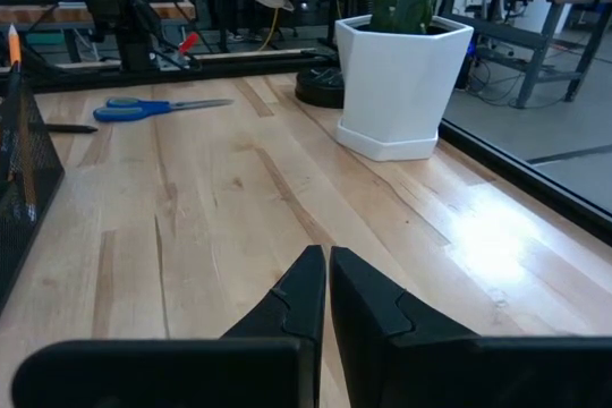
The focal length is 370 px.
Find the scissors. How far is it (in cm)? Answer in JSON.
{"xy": [127, 109], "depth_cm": 51.3}
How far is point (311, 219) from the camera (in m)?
0.329
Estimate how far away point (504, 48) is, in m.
3.154
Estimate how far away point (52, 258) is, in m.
0.283
